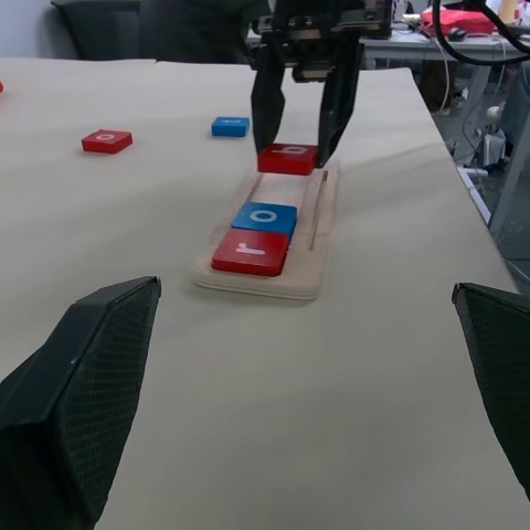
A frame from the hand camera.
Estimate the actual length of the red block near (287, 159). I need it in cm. roughly 3.4 cm
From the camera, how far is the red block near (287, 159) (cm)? roughly 24.8 cm
